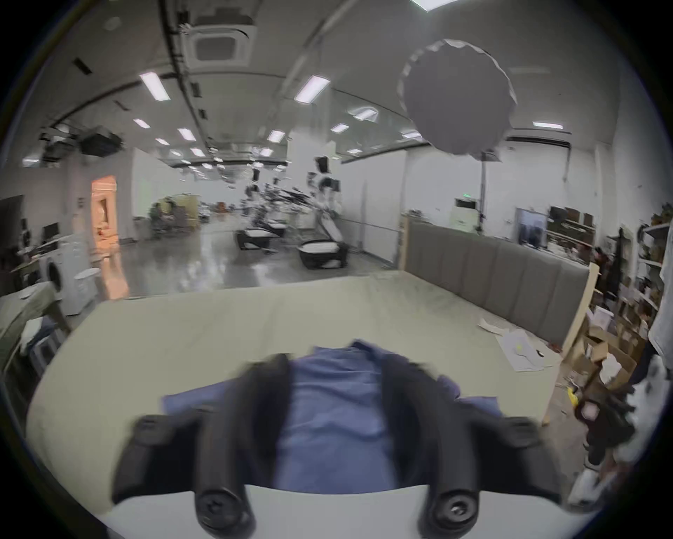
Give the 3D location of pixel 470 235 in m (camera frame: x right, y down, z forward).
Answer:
(0.706, -0.184, 0.894)

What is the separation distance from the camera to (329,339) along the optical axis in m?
0.634

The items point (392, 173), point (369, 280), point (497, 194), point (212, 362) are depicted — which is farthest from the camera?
point (497, 194)

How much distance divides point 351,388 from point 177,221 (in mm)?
7139

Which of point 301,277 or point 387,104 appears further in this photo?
point 387,104

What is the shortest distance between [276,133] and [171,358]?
25.859 ft

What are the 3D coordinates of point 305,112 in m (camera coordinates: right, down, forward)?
(-1.020, -5.082, 5.057)

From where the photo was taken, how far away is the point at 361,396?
16.27 inches

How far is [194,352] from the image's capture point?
0.474 metres

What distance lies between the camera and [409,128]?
286.32 inches

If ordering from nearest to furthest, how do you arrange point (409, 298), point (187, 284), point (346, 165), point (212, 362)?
point (212, 362), point (409, 298), point (187, 284), point (346, 165)

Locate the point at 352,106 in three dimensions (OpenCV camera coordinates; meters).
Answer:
(0.637, -6.523, 6.196)

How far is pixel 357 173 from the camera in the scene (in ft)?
12.062

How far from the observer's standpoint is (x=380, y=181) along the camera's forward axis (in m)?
3.104

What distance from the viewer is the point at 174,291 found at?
76.19 inches

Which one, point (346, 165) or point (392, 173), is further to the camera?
point (346, 165)

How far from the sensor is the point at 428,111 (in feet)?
3.290

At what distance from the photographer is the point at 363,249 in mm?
3837

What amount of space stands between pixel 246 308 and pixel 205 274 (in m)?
2.354

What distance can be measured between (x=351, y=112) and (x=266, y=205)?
6.175 m

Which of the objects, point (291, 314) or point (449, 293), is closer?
point (291, 314)

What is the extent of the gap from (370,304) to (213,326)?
2.194ft

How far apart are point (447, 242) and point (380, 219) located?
2.340m
